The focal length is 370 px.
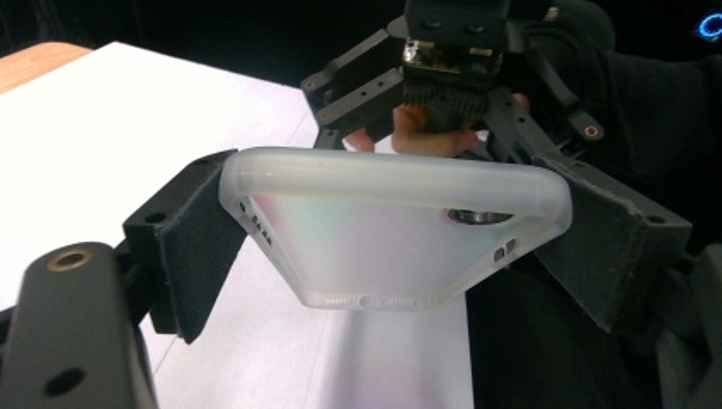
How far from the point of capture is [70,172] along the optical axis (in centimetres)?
32.6

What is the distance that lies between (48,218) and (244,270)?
0.159 metres

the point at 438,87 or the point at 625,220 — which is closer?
the point at 625,220

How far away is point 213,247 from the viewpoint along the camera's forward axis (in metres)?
0.088

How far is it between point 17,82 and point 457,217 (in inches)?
22.97

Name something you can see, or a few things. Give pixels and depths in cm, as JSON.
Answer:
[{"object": "case", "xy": [392, 230], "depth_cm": 9.5}]

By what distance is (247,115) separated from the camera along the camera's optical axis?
1.481 feet

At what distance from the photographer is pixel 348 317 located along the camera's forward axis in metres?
0.276

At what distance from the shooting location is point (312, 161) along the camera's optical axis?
7.7 centimetres

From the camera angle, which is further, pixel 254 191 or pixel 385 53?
pixel 385 53

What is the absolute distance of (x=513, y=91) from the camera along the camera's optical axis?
7.53 inches

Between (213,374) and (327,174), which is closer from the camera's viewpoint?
(327,174)

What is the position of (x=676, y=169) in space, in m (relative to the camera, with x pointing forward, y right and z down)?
(0.293, 0.253, -0.028)

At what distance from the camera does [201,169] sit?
90 mm

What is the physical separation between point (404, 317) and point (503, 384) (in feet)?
0.271

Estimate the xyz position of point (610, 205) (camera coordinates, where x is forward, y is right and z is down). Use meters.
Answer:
(0.076, 0.052, 0.000)

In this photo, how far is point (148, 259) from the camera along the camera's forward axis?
0.071 m

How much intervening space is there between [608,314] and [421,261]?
49 mm
